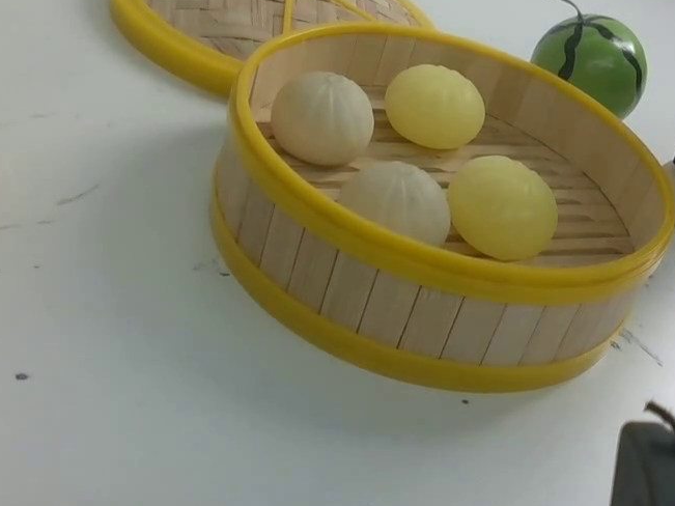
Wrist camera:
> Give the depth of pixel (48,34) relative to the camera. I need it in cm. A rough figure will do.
55 centimeters
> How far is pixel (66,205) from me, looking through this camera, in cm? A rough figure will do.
43 centimeters
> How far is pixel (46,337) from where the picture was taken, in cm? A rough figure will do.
37 centimeters
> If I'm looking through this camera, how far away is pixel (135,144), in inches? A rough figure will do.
19 inches
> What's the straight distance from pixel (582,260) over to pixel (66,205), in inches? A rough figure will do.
9 inches
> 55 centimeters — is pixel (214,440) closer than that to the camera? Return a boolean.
true
